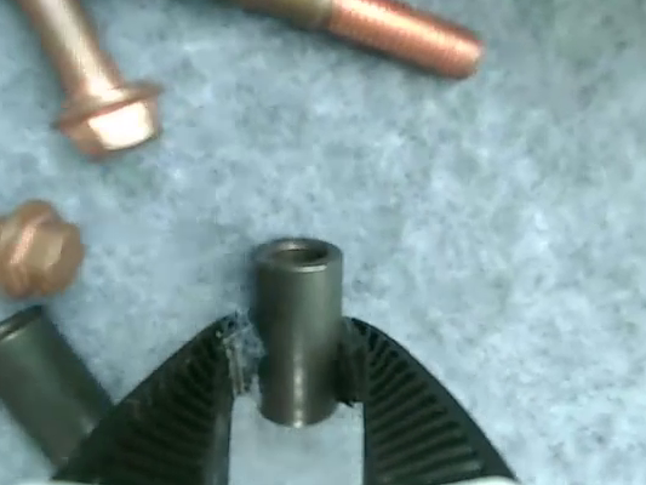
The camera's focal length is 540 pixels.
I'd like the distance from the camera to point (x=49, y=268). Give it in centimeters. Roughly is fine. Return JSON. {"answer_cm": 10}
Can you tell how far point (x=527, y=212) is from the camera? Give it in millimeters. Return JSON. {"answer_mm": 113}
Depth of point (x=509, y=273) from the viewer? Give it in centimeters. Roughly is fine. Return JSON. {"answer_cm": 12}
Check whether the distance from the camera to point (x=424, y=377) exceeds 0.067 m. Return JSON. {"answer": true}
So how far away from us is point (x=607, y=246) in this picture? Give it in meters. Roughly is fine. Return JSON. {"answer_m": 0.12}
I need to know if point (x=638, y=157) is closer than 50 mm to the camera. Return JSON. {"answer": false}
